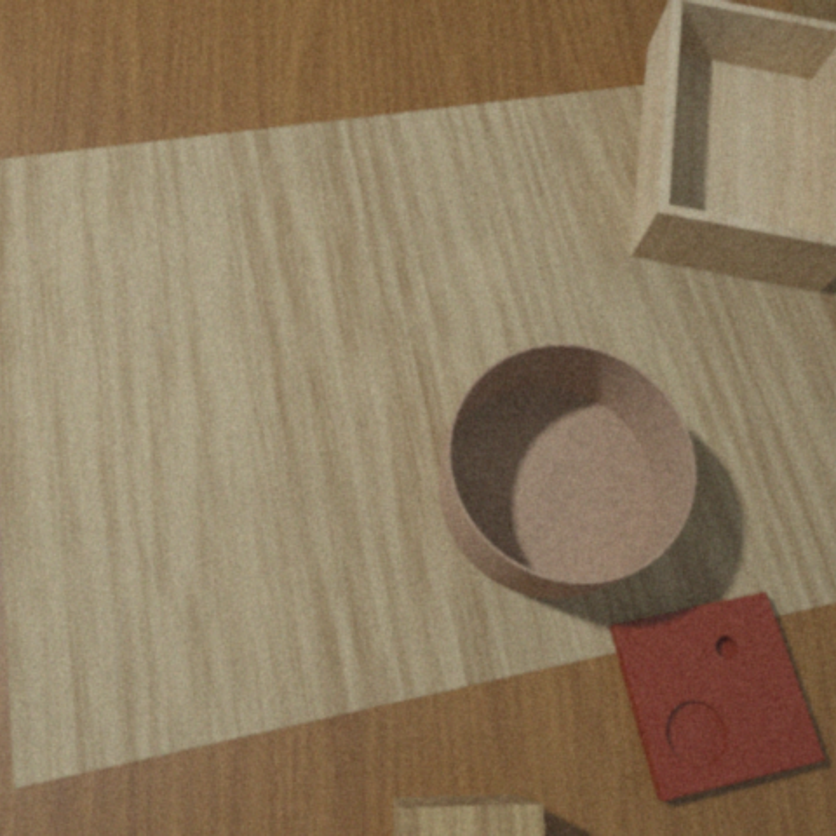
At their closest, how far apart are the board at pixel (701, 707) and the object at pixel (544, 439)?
1.5 cm
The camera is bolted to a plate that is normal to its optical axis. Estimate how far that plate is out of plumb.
69 degrees
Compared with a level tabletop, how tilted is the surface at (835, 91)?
90 degrees
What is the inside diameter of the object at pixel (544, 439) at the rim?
9.9 cm
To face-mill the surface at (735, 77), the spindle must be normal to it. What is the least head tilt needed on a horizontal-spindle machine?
90 degrees
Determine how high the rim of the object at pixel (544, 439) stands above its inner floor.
4.2 cm
